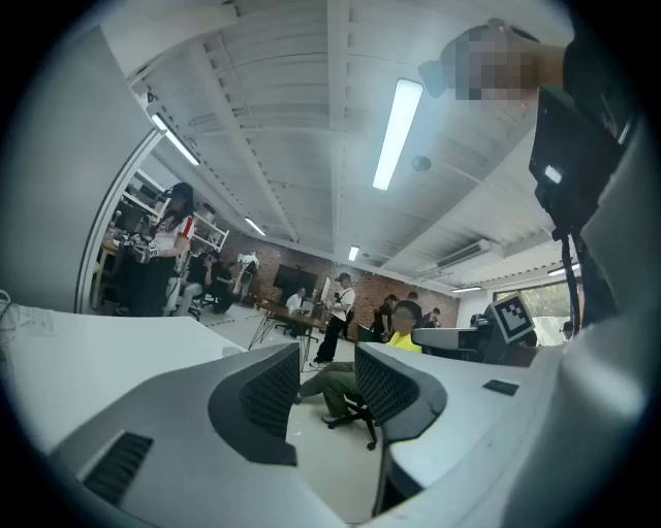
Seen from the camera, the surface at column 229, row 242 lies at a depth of 525.5 cm.
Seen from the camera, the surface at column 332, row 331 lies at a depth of 255.3 cm.
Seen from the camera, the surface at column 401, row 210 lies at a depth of 247.8 cm.
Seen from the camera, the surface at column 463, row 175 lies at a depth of 139.3 cm.
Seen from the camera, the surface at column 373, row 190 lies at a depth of 225.4 cm.
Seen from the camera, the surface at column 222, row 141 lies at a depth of 190.0 cm.
